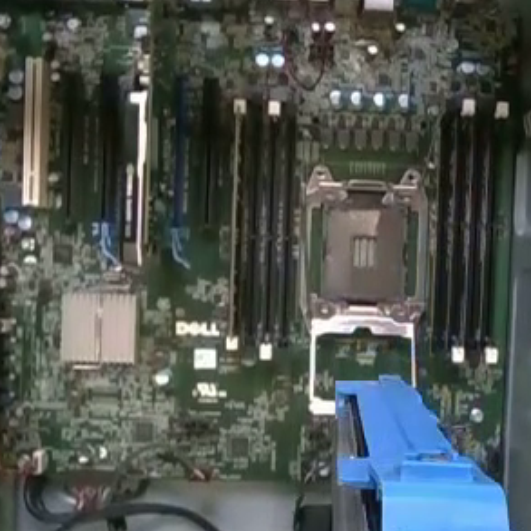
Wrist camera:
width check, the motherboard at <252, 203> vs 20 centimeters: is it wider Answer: Yes.
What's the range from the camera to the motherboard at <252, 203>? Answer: Roughly 43.1 centimeters.
